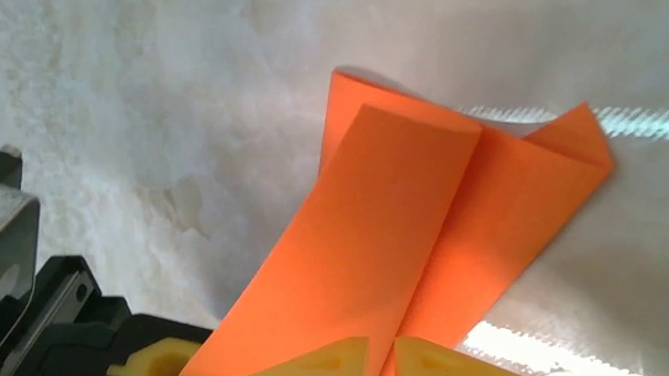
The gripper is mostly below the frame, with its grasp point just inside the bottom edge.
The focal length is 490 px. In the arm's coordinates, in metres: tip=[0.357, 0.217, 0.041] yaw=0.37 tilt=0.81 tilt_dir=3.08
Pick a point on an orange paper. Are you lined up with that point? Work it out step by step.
Orange paper: at (431, 207)
Going straight down, the gripper lands at: (468, 313)
Error right in the picture ≈ -0.005 m
Error up in the picture ≈ 0.027 m
Picture right, in the arm's axes = (cos(yaw), sin(yaw)) = (cos(0.37), sin(0.37)) = (0.932, 0.362)
Picture up, in the arm's axes = (-sin(yaw), cos(yaw)) = (-0.362, 0.932)
Move = error right × picture right + error up × picture up = -0.005 × (0.932, 0.362) + 0.027 × (-0.362, 0.932) = (-0.014, 0.023) m
Goal = tip + move = (0.357, 0.217) + (-0.014, 0.023) = (0.343, 0.240) m
Distance to move = √((-0.014)² + 0.023²) = 0.027 m
Lined up (within 0.02 m)? 0.027 ≥ 0.02, so no
